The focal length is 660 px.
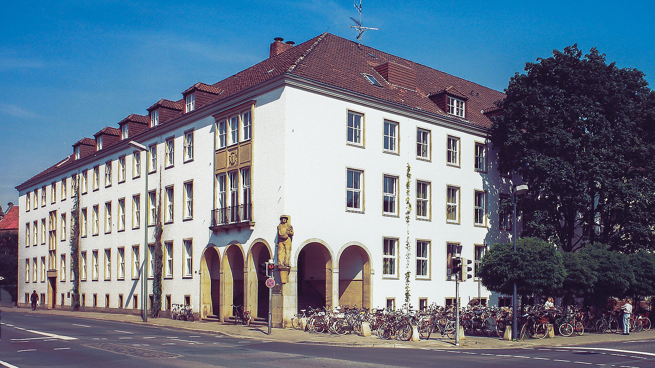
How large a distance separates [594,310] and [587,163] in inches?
309

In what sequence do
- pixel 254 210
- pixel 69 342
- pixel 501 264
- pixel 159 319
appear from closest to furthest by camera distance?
pixel 69 342 → pixel 501 264 → pixel 254 210 → pixel 159 319

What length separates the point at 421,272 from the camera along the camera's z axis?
36.2 metres

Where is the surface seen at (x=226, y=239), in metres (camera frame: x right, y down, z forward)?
(-5.22, 2.88, 34.16)

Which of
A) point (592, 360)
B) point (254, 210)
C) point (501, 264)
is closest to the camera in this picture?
point (592, 360)

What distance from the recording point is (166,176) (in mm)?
40812

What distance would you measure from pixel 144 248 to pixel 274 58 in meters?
14.8

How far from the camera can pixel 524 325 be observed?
2548 centimetres

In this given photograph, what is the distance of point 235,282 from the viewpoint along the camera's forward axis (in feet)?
117

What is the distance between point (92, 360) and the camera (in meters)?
15.9

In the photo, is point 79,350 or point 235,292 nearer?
point 79,350

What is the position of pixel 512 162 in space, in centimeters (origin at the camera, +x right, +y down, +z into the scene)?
(1122, -133, 3994)

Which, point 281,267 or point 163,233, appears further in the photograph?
point 163,233

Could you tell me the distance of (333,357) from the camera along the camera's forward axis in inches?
685

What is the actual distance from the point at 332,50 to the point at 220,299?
15081 millimetres

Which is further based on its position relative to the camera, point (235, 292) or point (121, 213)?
point (121, 213)

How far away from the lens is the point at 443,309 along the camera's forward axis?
2752cm

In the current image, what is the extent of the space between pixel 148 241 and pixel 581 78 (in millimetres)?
27579

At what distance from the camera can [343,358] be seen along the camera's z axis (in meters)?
17.2

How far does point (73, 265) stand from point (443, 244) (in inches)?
1199

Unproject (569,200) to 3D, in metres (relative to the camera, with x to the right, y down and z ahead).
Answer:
(13.26, 0.89, 36.03)

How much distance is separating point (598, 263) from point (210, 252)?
19.7 m

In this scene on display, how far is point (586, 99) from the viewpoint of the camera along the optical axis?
35.7 meters
